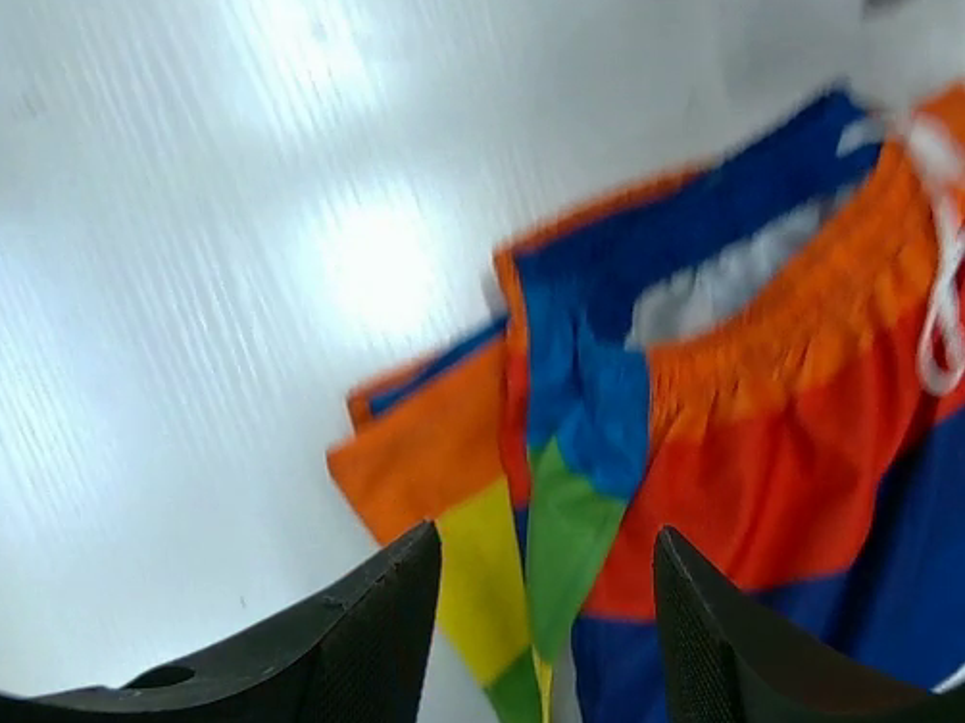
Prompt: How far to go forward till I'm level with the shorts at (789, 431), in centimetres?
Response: Roughly 11.2 centimeters.

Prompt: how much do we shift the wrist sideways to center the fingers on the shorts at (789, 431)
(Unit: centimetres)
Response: Right 8.8 centimeters.

